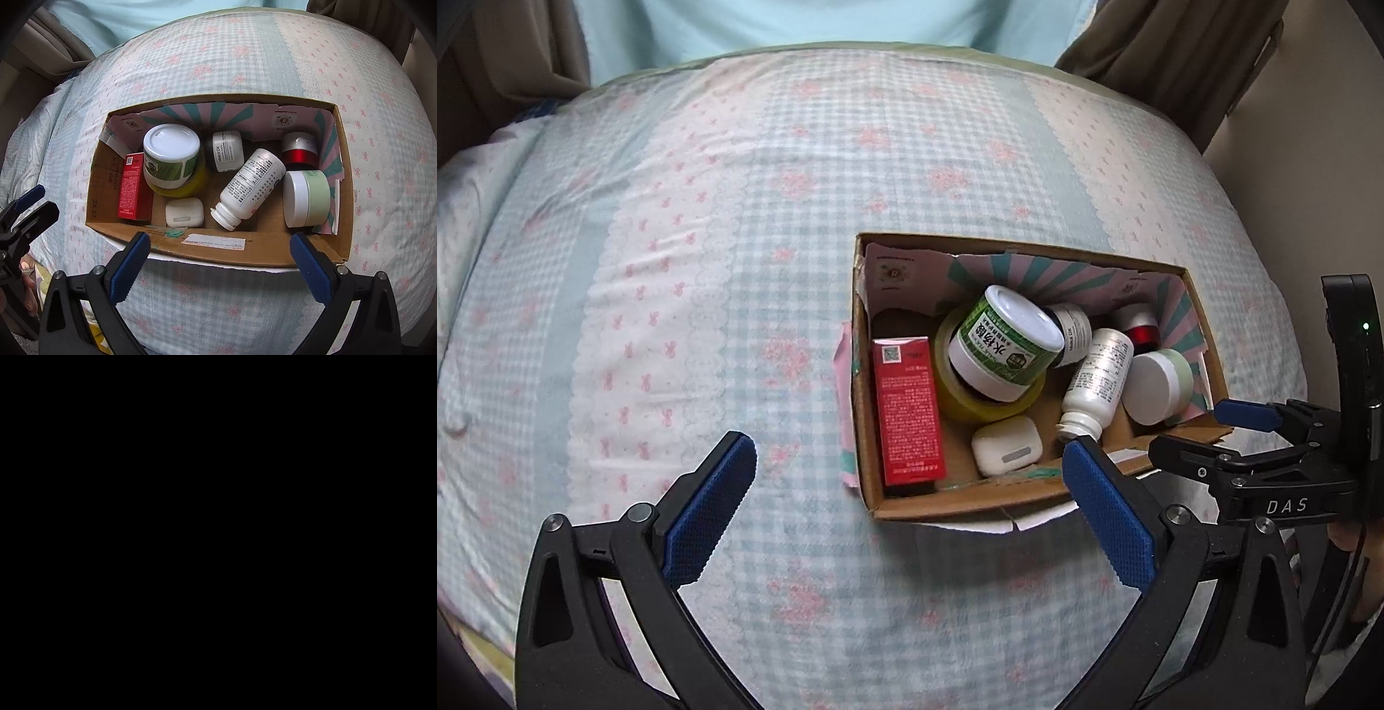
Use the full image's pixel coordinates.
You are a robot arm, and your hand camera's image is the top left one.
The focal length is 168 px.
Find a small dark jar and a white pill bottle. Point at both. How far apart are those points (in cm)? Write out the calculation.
Small dark jar: at (226, 154), depth ≈ 20.0 cm
White pill bottle: at (250, 186), depth ≈ 18.9 cm
Offset in the image plane ≈ 4.7 cm
Depth offset = 20.0 − 18.9 = 1.1 cm
Distance = √(offset in the image plane² + depth offset²) = √(4.7² + 1.1²) = 4.8 cm
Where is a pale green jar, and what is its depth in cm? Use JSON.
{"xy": [305, 197], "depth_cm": 15.4}
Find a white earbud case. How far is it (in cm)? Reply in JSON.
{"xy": [184, 212], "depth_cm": 23.0}
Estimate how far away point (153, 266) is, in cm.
24.2
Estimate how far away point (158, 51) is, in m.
0.344
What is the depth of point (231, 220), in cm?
20.0
